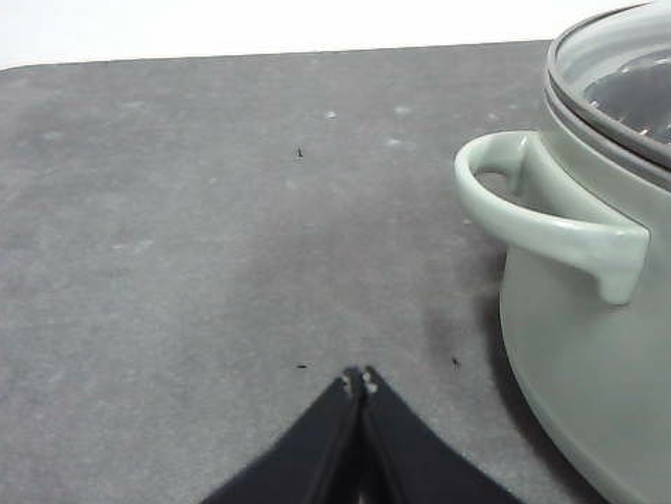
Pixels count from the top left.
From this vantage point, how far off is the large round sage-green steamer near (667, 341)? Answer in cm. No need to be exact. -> 17 cm
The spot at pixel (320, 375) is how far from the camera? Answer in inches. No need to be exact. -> 12 in
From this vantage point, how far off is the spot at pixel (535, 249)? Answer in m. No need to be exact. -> 0.18 m
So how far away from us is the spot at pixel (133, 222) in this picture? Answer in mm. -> 428 mm
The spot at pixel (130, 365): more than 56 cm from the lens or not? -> No
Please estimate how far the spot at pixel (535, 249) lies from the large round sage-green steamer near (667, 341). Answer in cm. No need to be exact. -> 4 cm
